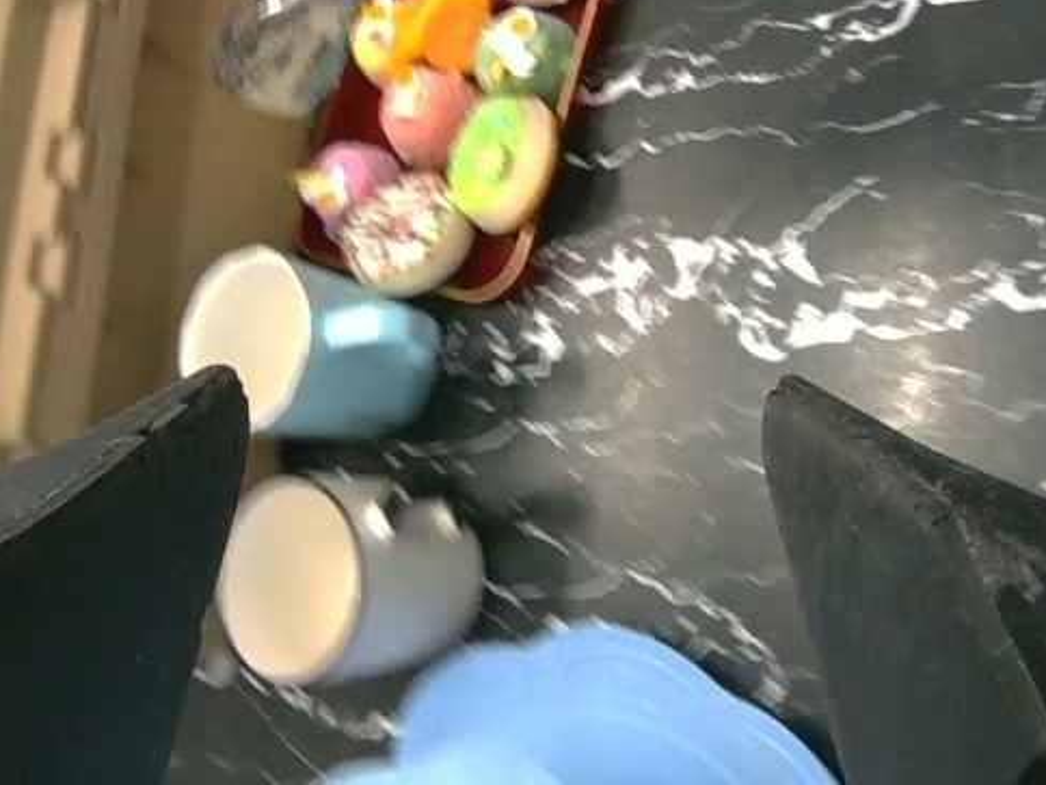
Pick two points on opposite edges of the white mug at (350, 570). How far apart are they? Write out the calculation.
True size ~ 8.5 cm
Endpoints: (350, 479), (350, 680)
Size in pixels = 680 - 479 = 201 px
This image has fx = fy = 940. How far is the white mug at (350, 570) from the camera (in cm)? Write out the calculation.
Distance from the camera = focal length * true size / size in pixels = 940 * 8.5 / 201 = 39.8 cm
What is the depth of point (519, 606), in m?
0.448
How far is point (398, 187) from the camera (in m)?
0.497
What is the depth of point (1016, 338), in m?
0.358
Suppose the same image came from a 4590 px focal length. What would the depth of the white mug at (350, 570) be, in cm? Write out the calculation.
Distance from the camera = focal length * true size / size in pixels = 4590 * 8.5 / 201 = 194.1 cm
